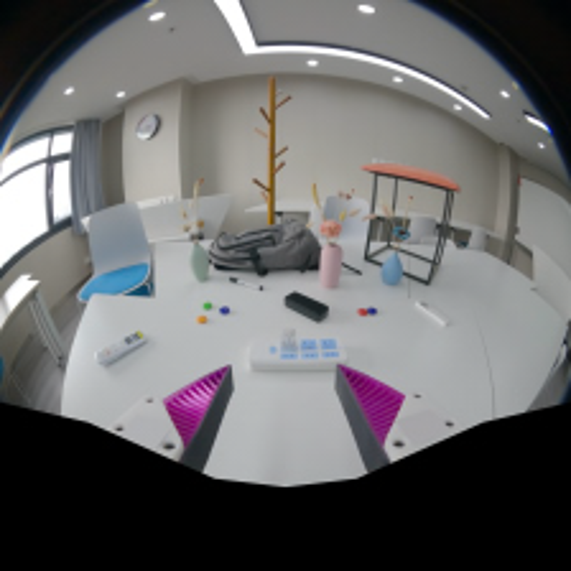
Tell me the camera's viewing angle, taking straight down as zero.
~61°
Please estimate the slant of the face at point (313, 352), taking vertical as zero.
~88°
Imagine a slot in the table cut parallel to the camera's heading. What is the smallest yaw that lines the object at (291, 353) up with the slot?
~90°
